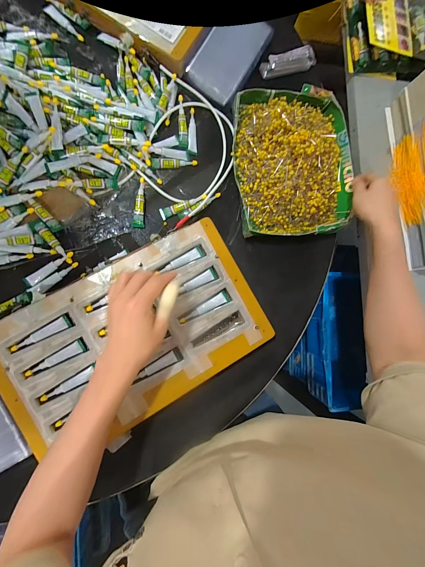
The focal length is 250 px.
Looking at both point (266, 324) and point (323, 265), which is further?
point (323, 265)

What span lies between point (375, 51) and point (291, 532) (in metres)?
0.776

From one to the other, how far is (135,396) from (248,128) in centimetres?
48.8

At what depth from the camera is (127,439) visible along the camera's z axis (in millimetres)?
400

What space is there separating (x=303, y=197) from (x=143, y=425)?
47.1 cm

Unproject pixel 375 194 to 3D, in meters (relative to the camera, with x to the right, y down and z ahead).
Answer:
(0.256, -0.141, 0.394)

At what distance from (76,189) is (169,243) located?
0.573 feet

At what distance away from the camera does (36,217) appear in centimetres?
40.0

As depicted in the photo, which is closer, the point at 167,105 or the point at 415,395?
the point at 415,395

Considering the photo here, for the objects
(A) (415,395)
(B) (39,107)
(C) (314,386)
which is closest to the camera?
(A) (415,395)

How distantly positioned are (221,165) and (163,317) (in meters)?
0.312

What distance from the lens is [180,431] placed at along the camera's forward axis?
420mm

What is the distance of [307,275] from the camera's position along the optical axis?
48.2 cm

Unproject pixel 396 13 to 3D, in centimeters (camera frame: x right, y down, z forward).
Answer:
(36.3, -53.3, 49.4)

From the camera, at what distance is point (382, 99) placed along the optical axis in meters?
0.529

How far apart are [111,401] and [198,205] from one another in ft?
1.059

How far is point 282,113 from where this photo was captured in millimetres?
440

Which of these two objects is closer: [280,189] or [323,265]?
[280,189]

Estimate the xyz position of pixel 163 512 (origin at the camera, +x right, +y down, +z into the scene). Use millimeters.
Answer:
(-43, 201, 220)

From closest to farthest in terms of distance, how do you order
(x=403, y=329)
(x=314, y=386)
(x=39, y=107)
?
(x=403, y=329) → (x=39, y=107) → (x=314, y=386)

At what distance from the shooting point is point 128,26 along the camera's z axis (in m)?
0.429

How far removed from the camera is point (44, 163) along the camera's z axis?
1.290 ft

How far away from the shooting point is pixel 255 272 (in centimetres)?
46.0
